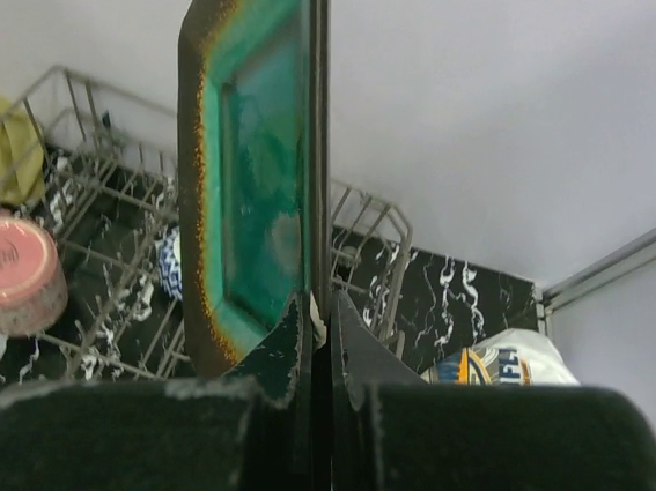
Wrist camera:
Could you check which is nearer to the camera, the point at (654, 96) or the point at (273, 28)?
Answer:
point at (273, 28)
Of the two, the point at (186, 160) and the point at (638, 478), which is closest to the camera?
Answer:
point at (638, 478)
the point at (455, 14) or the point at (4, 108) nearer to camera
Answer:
point at (455, 14)
